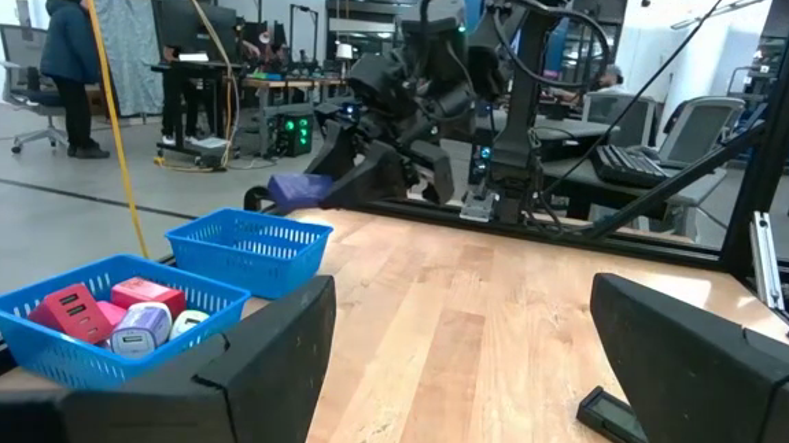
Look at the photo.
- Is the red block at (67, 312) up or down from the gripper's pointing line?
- Down.
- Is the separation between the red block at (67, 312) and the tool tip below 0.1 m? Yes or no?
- No.
